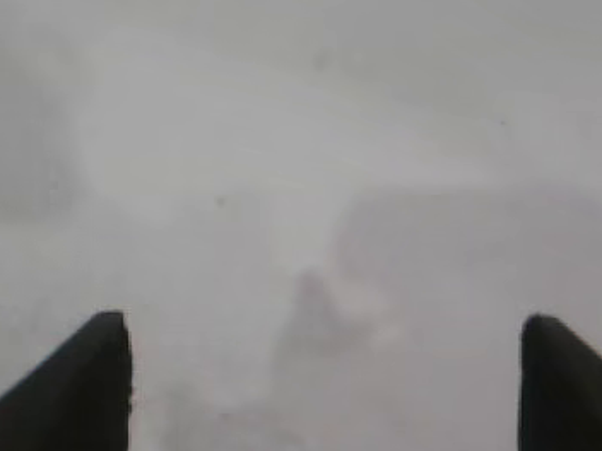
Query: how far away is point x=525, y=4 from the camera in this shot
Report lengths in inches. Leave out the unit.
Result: 9.4
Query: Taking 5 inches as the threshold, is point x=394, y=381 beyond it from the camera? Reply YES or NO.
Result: YES
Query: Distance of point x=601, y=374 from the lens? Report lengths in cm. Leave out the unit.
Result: 10.3
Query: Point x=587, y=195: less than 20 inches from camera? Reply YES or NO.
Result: YES
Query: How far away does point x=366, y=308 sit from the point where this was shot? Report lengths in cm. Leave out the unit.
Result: 23.7
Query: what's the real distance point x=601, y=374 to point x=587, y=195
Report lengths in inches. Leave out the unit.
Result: 5.3
